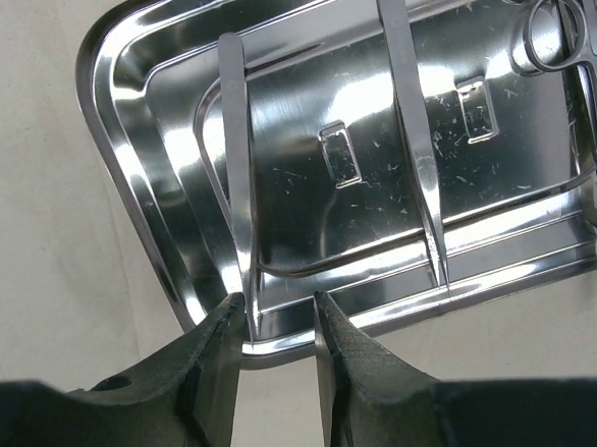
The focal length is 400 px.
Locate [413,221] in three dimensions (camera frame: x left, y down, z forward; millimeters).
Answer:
(-51, -1, 178)

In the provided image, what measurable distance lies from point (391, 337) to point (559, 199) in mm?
99

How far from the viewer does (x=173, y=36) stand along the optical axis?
0.525 feet

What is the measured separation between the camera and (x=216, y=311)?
0.121 m

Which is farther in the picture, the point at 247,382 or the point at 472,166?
the point at 247,382

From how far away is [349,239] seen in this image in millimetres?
180

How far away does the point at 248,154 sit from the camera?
0.549ft

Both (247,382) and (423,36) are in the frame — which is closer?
(423,36)

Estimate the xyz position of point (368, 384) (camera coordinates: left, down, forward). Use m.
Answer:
(-0.012, 0.028, 0.067)

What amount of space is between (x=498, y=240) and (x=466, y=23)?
9.3 cm

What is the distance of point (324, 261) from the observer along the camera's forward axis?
0.183m

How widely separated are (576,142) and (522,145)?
0.91 inches

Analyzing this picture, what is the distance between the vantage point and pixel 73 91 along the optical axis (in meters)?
0.169

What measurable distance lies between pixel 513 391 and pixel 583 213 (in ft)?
0.592

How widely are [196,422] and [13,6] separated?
0.180 m

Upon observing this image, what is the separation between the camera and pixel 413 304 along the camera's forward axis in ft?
0.612

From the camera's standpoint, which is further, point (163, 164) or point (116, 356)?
point (116, 356)

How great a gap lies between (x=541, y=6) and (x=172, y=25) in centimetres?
14.6

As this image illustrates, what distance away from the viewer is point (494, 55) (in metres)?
0.160

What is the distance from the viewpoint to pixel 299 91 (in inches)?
6.51

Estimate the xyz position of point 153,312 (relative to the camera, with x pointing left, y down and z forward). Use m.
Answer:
(0.071, 0.043, 0.192)
